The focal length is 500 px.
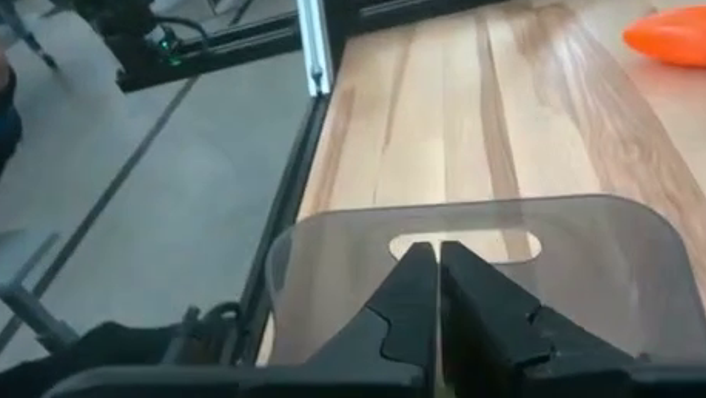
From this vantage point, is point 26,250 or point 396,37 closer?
point 396,37

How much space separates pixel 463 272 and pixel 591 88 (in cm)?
29.8

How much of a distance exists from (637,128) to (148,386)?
1.048 ft

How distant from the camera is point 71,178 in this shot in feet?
8.15

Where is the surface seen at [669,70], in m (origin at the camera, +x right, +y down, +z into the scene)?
(0.215, -0.087, 0.319)

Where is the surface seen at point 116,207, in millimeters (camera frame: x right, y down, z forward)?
(-971, 32, 2137)

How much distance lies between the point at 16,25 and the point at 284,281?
4411 mm

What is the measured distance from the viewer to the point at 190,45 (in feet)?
1.94

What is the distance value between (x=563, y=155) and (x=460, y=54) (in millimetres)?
167

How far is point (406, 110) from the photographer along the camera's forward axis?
1.269 ft

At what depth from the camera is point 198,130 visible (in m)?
2.43

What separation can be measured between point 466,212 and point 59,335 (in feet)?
2.59

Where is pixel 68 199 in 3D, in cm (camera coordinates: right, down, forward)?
(-127.1, 0.0, 233.4)

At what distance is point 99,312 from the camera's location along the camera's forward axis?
167.9 centimetres

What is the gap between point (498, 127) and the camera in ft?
1.09

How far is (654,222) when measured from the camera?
0.15 metres

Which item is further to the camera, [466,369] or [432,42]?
[432,42]

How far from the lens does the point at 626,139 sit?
286 millimetres

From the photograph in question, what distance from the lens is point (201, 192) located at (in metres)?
2.01

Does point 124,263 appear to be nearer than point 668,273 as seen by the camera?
No

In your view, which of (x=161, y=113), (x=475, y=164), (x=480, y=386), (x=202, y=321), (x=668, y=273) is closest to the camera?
(x=480, y=386)

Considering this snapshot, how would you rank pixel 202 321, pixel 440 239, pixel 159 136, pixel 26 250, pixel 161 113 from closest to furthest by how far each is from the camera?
1. pixel 440 239
2. pixel 202 321
3. pixel 26 250
4. pixel 159 136
5. pixel 161 113

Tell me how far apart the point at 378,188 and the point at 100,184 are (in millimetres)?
2310
